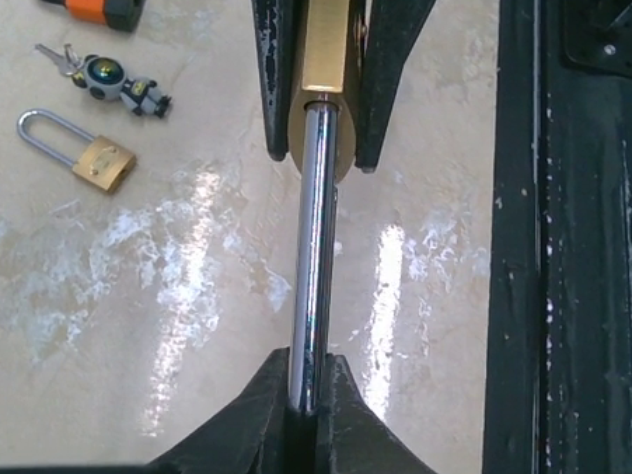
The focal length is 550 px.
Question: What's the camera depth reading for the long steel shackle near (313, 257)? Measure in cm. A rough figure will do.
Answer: approx. 11 cm

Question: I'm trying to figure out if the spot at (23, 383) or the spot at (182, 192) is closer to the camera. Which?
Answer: the spot at (23, 383)

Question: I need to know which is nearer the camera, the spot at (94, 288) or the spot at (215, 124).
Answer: the spot at (94, 288)

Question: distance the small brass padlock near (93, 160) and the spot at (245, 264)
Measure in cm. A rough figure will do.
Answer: approx. 11 cm

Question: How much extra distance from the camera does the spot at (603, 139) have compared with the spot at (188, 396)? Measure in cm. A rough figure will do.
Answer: approx. 10 cm

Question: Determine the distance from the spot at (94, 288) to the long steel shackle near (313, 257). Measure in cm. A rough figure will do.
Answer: approx. 25 cm

